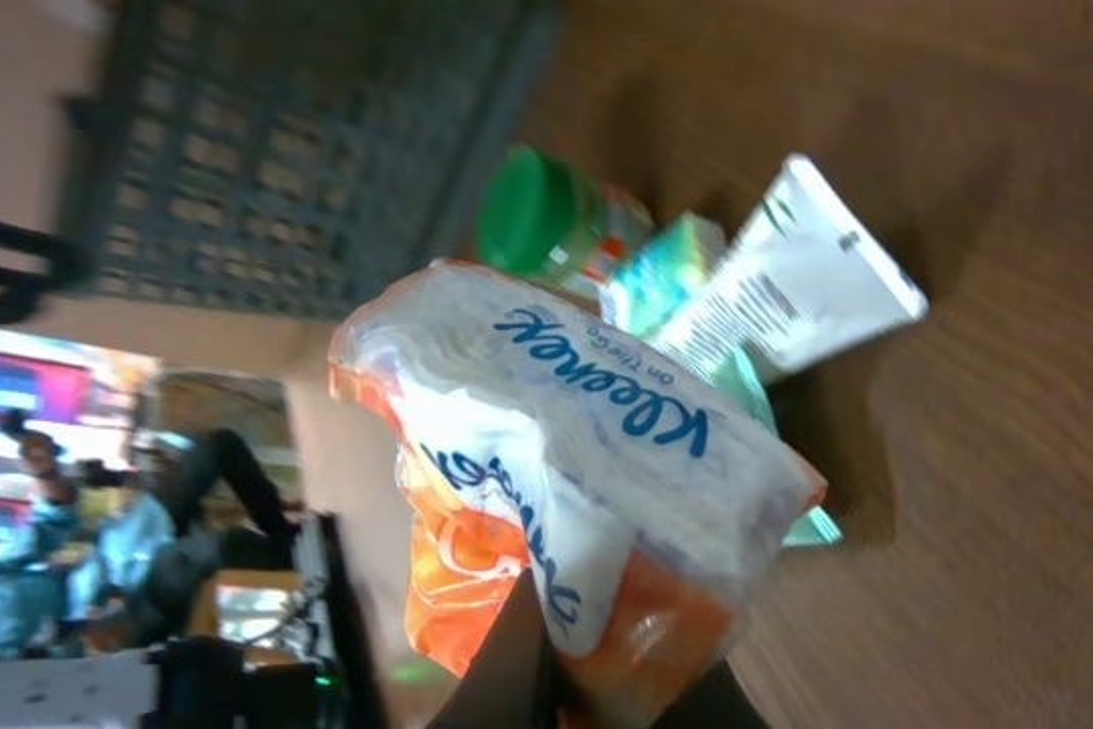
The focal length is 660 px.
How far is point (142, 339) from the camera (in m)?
0.845
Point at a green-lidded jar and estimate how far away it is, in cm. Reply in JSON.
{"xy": [563, 225], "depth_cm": 33.9}
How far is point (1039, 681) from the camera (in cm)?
20.3
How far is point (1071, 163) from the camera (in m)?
0.225
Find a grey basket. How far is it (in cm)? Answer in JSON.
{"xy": [292, 130], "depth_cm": 46.3}
